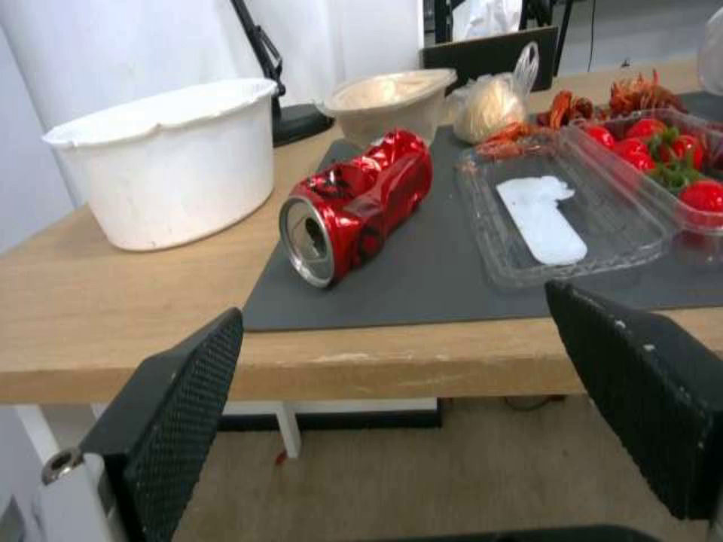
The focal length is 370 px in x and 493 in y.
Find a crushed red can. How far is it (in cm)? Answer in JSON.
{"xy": [340, 215], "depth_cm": 25.3}
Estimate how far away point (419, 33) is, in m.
0.706
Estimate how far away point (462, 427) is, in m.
1.114
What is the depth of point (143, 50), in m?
0.789
